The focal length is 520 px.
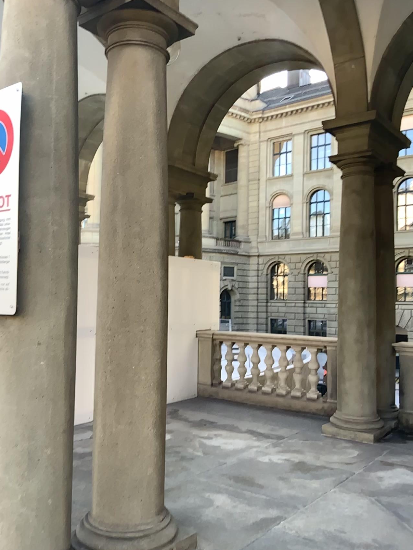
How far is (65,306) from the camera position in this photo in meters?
2.39

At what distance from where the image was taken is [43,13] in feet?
7.86

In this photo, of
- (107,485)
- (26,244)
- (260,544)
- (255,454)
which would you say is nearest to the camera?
(26,244)

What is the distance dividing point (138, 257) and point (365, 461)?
3056 millimetres

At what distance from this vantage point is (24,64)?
7.82 ft

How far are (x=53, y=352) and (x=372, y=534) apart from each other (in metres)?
2.29

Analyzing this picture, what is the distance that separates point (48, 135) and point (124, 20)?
0.98m

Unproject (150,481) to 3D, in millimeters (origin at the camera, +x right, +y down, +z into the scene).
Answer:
(-308, 1146, 2867)

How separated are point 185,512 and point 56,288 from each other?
192cm

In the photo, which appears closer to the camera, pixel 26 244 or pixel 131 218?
pixel 26 244

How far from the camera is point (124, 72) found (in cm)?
293

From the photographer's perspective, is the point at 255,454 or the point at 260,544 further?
the point at 255,454

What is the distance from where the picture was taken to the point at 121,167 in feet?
9.56

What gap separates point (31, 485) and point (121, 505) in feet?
2.29

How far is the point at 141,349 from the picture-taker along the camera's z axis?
2823mm

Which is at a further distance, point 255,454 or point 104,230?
point 255,454

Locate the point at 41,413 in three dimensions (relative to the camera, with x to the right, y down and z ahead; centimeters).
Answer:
(-74, 62, 231)

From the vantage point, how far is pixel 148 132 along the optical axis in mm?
2885

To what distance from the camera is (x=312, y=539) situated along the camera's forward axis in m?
3.09

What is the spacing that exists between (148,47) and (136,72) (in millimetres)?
164

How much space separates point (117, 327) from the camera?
2.88m

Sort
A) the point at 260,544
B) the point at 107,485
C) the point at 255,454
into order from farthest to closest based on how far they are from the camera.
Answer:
the point at 255,454, the point at 260,544, the point at 107,485

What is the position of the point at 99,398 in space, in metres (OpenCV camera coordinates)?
(-0.60, 0.69, 2.89)
